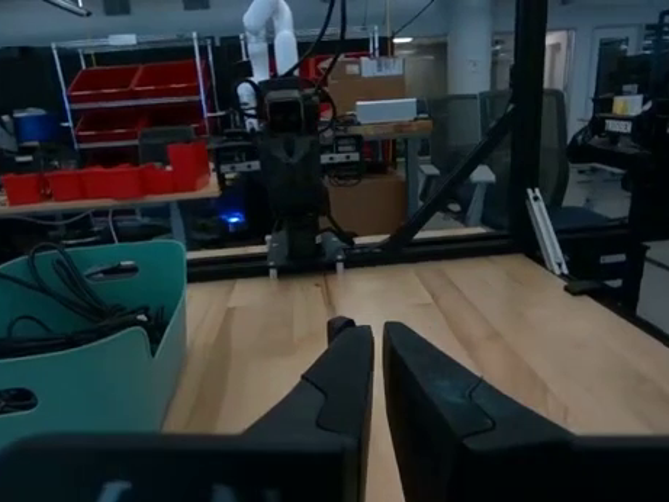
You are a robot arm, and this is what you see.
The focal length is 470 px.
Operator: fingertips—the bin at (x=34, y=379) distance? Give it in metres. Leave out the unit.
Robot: 0.270
